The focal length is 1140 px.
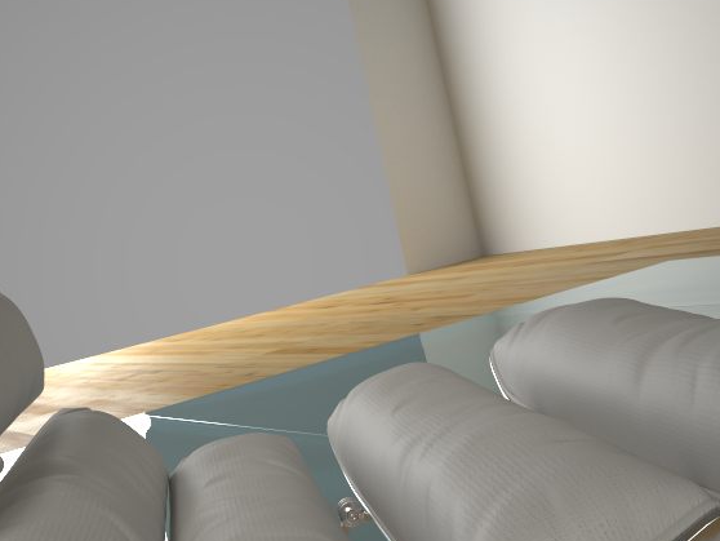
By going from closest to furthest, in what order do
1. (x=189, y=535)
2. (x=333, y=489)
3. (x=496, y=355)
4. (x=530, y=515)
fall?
(x=530, y=515)
(x=189, y=535)
(x=496, y=355)
(x=333, y=489)

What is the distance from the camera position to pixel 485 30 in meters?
7.44

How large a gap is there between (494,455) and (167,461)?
226 centimetres

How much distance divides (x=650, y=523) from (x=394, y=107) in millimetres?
7171

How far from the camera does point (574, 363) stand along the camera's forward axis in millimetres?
878

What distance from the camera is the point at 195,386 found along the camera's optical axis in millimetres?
4104

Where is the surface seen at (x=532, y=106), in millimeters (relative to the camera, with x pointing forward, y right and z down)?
(7252, 1070, -1027)

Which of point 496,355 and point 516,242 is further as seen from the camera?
point 516,242

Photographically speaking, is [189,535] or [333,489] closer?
[189,535]

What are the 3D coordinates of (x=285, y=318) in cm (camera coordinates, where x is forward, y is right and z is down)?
(622, -40, 26)

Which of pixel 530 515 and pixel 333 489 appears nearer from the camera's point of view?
pixel 530 515

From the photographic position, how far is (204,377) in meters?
4.32

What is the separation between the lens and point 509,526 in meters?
0.56

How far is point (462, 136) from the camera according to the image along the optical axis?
25.7 ft

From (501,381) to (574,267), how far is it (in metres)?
4.71

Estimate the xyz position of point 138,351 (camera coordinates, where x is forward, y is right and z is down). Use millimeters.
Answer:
(6019, -1174, 433)

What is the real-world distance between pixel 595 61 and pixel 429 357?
3620 mm

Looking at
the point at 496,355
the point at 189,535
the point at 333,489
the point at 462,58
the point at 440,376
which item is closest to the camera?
the point at 189,535

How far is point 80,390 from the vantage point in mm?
4737

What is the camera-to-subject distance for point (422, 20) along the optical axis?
7.79m

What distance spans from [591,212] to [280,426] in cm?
445

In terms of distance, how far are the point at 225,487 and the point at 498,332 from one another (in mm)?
3164

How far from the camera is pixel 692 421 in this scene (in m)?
0.68
